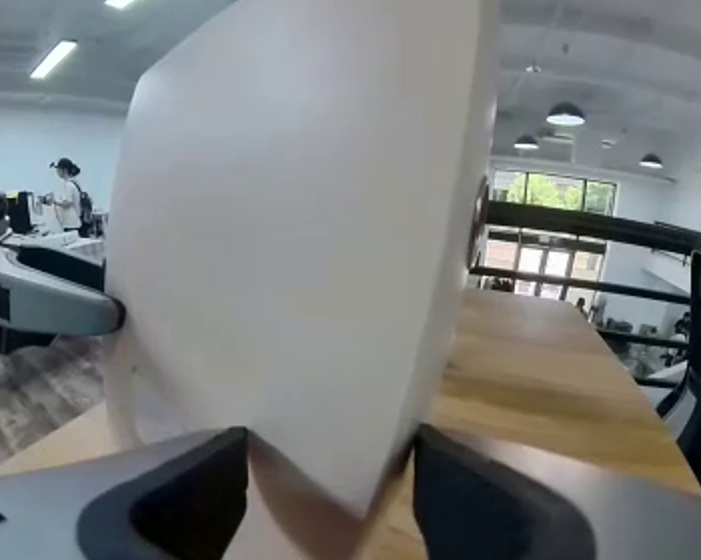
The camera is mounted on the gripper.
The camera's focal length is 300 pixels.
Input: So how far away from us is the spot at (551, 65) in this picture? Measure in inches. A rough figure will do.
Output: 156 inches
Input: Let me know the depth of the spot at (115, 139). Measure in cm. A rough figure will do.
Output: 430 centimetres
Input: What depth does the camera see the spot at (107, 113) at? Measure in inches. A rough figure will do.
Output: 159 inches
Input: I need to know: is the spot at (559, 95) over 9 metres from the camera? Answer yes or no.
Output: no
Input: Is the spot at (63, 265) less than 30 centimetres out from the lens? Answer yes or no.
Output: yes
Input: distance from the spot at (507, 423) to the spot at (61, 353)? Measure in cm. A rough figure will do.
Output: 261 centimetres
